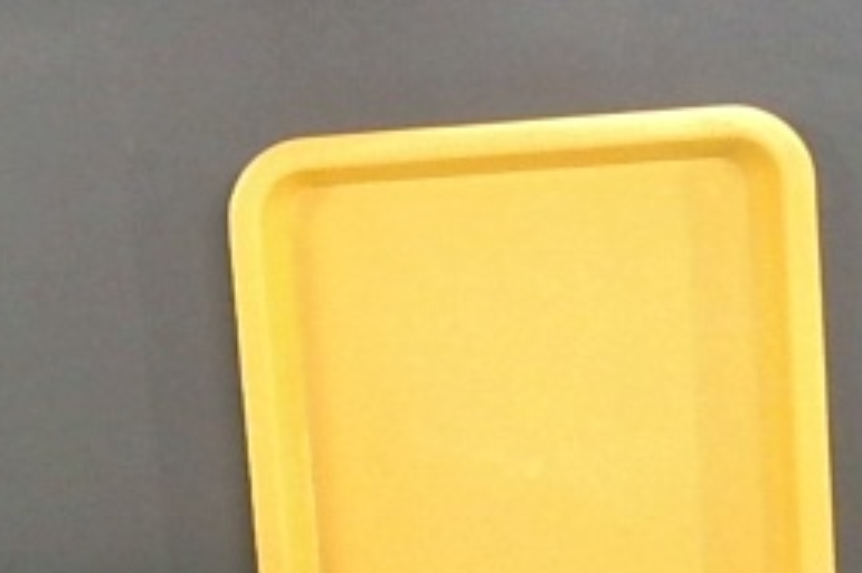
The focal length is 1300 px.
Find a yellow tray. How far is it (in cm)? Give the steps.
Pixel: (538, 340)
Opposite edges: (253, 496), (825, 455)
Apparent size = sqrt((825 - 253)**2 + (496 - 455)**2) = 573 px
True size ~ 26.3 cm
Depth = focal length * true size / apparent size = 1300 * 26.3 / 573 = 59.7 cm
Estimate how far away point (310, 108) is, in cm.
62.3
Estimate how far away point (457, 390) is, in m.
0.62
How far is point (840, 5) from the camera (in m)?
0.60
